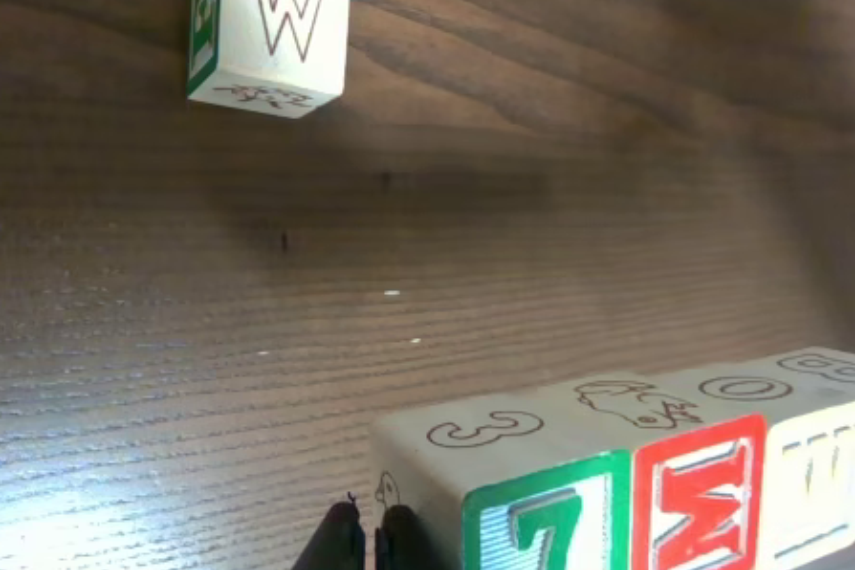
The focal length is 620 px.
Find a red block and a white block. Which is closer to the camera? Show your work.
Red block: pixel (699, 469), depth ≈ 9.4 cm
White block: pixel (268, 16), depth ≈ 13.7 cm
Compare the depths: 9.4 < 13.7
Closer to the camera: red block
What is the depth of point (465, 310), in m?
0.21
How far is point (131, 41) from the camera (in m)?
0.15
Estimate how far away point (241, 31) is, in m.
0.14
